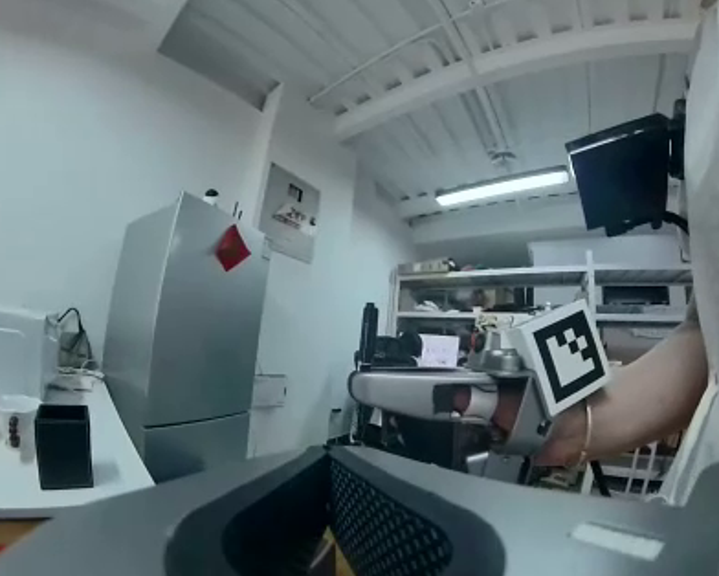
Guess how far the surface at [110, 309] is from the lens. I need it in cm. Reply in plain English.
Depth: 98.2 centimetres.
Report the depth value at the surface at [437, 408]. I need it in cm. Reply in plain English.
The surface at [437, 408] sits about 18.4 centimetres away.
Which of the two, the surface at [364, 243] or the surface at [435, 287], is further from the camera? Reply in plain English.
The surface at [435, 287] is further.
